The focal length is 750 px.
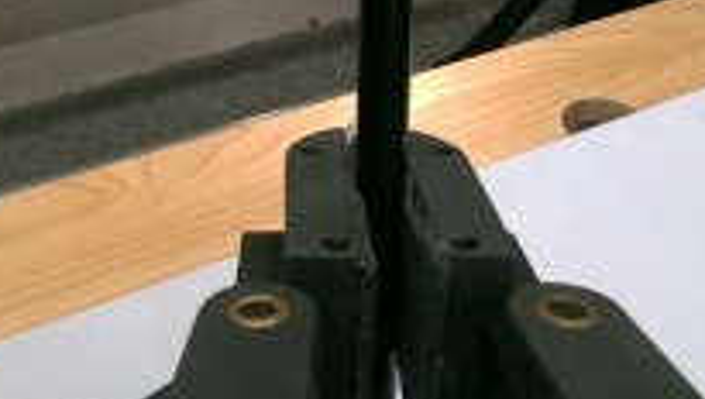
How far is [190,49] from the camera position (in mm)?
1448

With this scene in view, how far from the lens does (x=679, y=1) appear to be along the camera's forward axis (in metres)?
0.51

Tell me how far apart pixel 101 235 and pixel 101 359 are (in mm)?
81

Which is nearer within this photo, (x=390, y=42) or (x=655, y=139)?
(x=390, y=42)

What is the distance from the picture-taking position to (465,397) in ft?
0.28

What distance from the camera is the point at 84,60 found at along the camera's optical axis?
4.603ft

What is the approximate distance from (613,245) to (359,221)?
0.866 ft

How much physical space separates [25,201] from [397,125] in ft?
0.97

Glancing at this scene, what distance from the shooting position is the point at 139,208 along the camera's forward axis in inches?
13.64

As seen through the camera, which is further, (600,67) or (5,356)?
(600,67)

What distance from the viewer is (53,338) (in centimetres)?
27.2

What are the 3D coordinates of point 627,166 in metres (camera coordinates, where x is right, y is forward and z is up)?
(0.129, 0.362, 0.016)

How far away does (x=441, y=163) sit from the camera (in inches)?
4.11

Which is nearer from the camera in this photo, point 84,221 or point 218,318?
point 218,318

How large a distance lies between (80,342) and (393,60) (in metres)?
0.22

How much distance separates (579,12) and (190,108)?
796 mm

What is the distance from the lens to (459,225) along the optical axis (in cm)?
8.6

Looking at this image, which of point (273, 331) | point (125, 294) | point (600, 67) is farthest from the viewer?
point (600, 67)

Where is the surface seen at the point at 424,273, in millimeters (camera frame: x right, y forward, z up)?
(8, 86, -8)

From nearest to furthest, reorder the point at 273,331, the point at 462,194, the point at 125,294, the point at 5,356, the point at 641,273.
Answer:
the point at 273,331, the point at 462,194, the point at 5,356, the point at 125,294, the point at 641,273

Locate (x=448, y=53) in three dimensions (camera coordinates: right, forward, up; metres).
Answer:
(0.193, 1.525, 0.299)

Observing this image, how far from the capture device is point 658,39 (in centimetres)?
47.8
